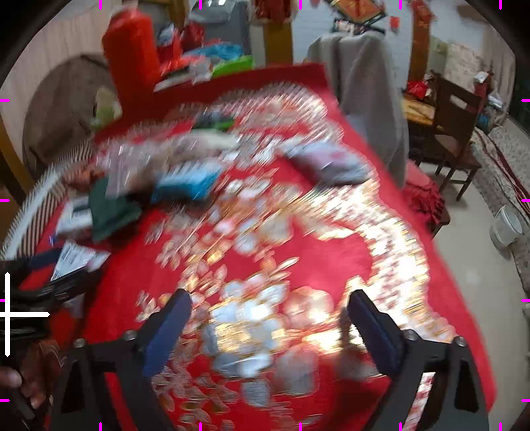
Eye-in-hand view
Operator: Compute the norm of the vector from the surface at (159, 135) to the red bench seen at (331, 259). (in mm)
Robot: The surface at (159, 135) and the red bench seen at (331, 259) sit about 356 millimetres from each other.
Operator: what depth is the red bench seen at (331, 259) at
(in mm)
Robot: The red bench seen at (331, 259) appears at a camera distance of 141 millimetres.
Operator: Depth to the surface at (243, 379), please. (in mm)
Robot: Relative to the camera, the surface at (243, 379) sits at a depth of 97 millimetres.
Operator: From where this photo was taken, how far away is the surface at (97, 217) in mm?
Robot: The surface at (97, 217) appears at a camera distance of 144 millimetres.
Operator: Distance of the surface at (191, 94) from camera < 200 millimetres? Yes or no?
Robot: no
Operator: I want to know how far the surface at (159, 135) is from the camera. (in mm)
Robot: The z-distance from the camera to the surface at (159, 135) is 307 millimetres.
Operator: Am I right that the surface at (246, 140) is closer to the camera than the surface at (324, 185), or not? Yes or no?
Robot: no
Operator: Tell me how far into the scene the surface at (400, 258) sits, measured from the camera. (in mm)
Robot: Relative to the camera, the surface at (400, 258) sits at a depth of 133 millimetres.
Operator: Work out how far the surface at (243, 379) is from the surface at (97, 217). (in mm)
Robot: The Euclidean distance from the surface at (243, 379) to the surface at (97, 217) measures 184 millimetres.
